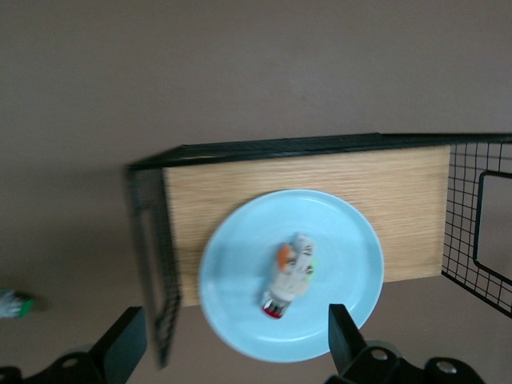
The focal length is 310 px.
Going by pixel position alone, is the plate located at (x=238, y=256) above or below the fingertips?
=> above
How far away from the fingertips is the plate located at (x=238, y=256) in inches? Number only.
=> 5.7
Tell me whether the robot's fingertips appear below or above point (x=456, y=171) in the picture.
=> below
